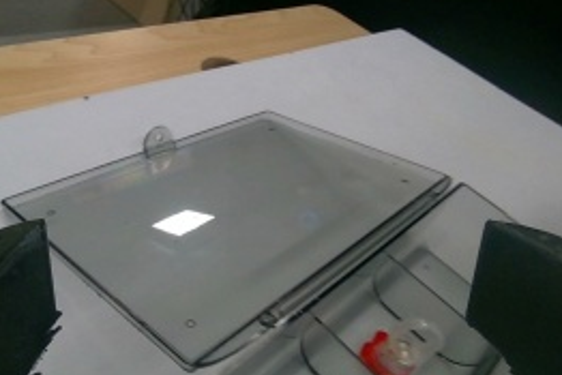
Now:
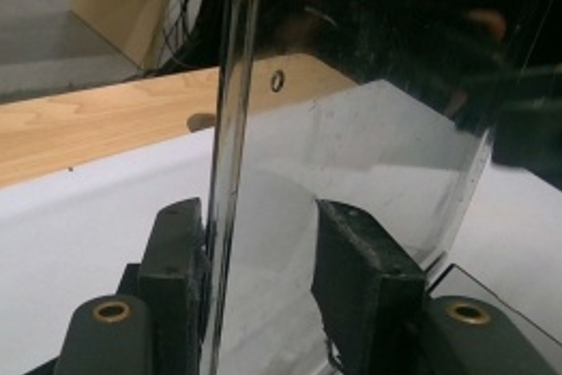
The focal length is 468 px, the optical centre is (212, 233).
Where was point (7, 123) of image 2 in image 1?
[25, 60]
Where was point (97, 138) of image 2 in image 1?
[112, 76]
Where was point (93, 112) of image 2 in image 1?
[108, 53]
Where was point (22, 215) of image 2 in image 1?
[40, 135]
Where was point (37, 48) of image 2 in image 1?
[54, 17]
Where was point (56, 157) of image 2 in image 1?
[73, 92]
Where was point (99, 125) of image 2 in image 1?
[114, 64]
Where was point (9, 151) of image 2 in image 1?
[27, 84]
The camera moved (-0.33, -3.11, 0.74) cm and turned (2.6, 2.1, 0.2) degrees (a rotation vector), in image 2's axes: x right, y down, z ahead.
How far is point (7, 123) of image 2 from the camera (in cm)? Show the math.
In image 1: (25, 60)
Lens distortion: small
With the camera's turn undone = (25, 60) rotated by (-2.6, -2.1, -0.2) degrees = (7, 82)
Disparity in y = 82 - 123 = -41 px
Pixels from centre = 82 - 233 = -151 px
Depth = (focal length * move down - pixels from centre * move ahead) / disparity = (468 * (-3.11) - (-151) * 0.74) / (-41) = (-1455.48 - (-111.74)) / (-41) = -1343.74 / (-41) = 32.8 cm
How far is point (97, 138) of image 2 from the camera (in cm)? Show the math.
In image 1: (112, 76)
Lens distortion: small
With the camera's turn undone = (112, 76) rotated by (-2.6, -2.1, -0.2) degrees = (95, 98)
Disparity in y = 98 - 138 = -40 px
Pixels from centre = 98 - 233 = -135 px
Depth = (focal length * move down - pixels from centre * move ahead) / disparity = (468 * (-3.11) - (-135) * 0.74) / (-40) = (-1455.48 - (-99.9)) / (-40) = -1355.58 / (-40) = 33.9 cm
